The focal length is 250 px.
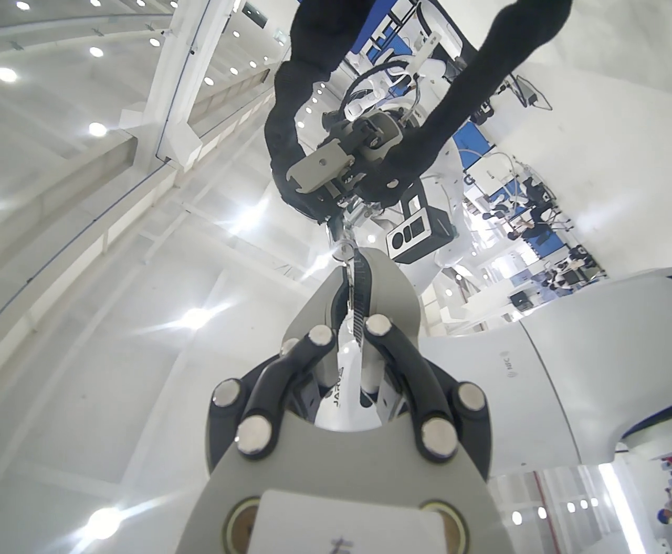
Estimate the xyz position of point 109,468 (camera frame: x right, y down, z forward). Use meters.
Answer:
(-2.106, 1.878, 2.065)

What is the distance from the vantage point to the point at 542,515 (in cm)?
328.1

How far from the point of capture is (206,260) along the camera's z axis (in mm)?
3621

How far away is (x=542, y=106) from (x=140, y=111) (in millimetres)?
5186

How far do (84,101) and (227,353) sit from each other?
4281 millimetres

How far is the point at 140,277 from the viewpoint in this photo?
310.5 centimetres

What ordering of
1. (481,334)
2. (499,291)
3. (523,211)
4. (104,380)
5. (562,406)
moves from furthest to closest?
(499,291) → (523,211) → (104,380) → (481,334) → (562,406)

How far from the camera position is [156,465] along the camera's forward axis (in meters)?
2.305

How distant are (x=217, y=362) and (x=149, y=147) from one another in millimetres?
3388

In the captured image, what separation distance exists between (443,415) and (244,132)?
626.2 centimetres

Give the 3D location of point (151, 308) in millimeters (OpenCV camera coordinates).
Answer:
(-2292, 525, 3012)

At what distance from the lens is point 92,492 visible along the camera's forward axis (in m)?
1.920

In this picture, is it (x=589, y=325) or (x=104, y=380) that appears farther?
(x=104, y=380)

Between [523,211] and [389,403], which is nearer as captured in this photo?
[389,403]

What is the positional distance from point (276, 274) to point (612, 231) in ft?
13.369

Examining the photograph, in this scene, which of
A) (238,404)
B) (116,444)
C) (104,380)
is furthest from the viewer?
(104,380)

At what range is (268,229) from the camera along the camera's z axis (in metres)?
4.415

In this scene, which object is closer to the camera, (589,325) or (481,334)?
(589,325)

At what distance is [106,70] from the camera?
3.730 m

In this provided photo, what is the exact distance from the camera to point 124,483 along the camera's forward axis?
2.069 metres

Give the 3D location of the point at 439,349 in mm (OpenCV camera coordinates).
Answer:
(192, 157, 468)

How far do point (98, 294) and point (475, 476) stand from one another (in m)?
3.980

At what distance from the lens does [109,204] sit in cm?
329.4
